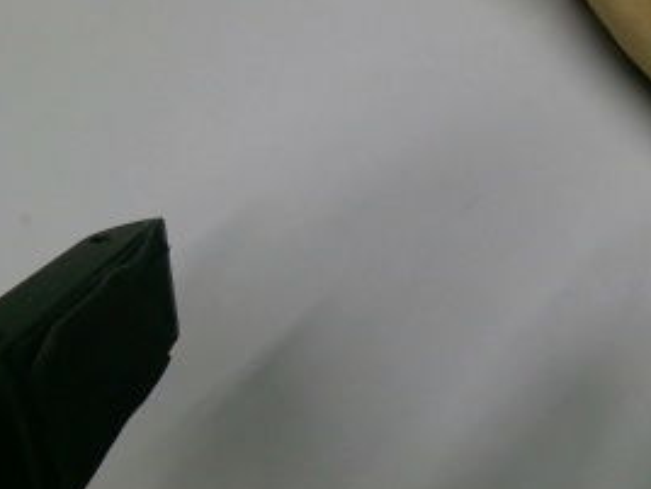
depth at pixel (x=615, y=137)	133 mm.
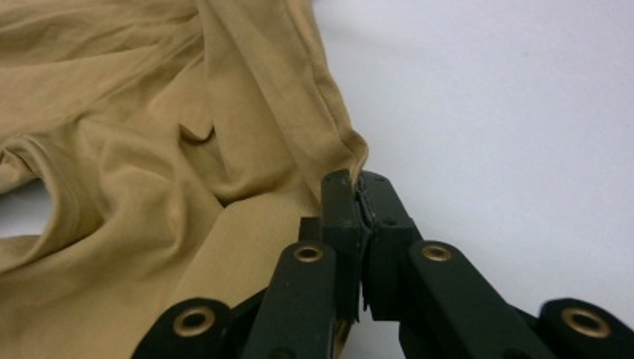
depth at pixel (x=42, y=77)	207 mm.
